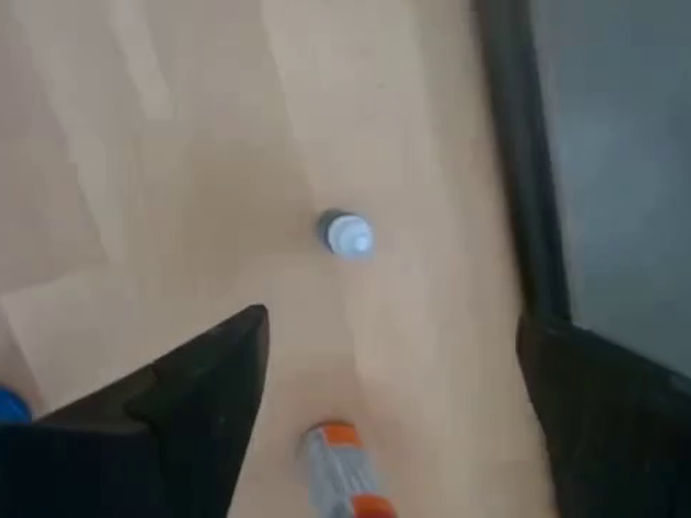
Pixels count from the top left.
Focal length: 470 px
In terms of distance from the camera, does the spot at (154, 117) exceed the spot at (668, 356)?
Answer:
no
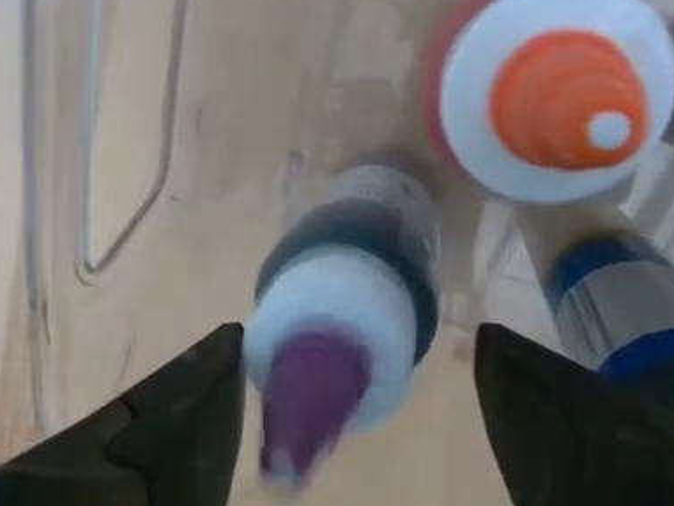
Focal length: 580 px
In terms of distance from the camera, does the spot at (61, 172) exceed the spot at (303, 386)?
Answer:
yes
